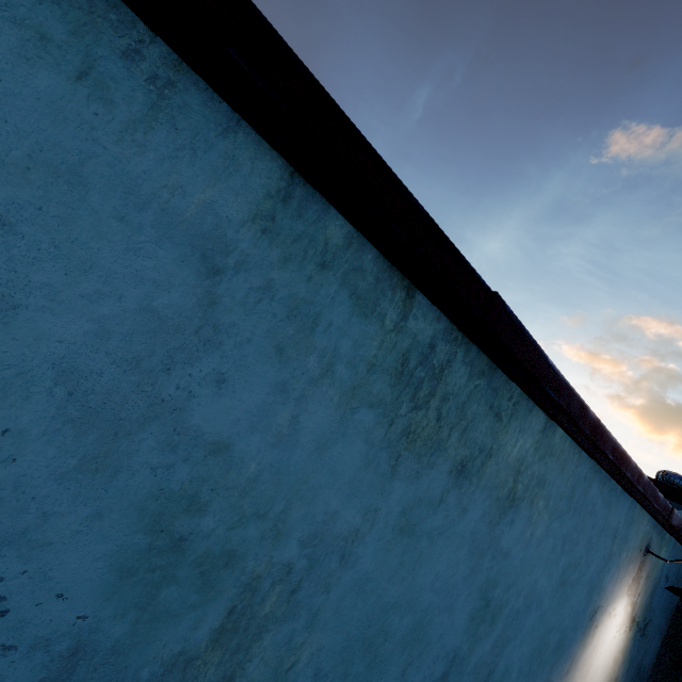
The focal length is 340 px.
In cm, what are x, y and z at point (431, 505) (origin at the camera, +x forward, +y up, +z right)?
(206, -99, 54)

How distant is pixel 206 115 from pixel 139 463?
3.94 ft

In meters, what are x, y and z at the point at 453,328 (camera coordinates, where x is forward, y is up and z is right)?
(1.90, 0.07, 0.63)

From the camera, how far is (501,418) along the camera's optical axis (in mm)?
2281

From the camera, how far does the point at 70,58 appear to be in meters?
0.94

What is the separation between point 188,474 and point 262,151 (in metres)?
1.23

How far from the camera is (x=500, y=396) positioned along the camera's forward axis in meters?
2.23

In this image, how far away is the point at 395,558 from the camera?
1979mm

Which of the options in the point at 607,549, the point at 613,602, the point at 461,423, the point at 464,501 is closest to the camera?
the point at 461,423

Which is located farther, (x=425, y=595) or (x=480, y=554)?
(x=480, y=554)

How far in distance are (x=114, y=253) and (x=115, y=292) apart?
0.40ft

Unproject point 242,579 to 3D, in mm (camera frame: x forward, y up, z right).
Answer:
(1486, -1038, -430)

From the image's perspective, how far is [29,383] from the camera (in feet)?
3.31

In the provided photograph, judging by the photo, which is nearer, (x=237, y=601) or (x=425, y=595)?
(x=237, y=601)

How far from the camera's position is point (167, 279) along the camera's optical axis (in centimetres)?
115

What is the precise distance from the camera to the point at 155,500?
125 centimetres

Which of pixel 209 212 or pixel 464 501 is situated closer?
pixel 209 212

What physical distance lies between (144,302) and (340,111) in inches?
38.6

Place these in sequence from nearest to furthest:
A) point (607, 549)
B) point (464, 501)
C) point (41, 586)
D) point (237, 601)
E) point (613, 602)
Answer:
1. point (41, 586)
2. point (237, 601)
3. point (464, 501)
4. point (607, 549)
5. point (613, 602)

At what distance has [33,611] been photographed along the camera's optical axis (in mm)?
1111

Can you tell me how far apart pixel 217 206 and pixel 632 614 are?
7038 mm

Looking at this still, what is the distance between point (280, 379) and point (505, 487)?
199 centimetres

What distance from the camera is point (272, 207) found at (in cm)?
128
